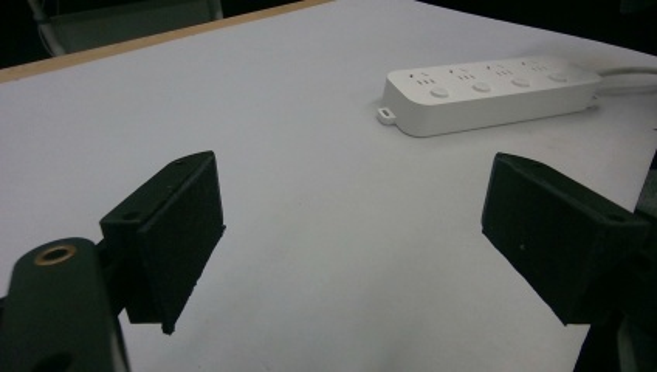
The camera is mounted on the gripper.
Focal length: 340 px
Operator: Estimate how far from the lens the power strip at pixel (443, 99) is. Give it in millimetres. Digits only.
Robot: 277
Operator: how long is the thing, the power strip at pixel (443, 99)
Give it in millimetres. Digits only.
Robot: 201
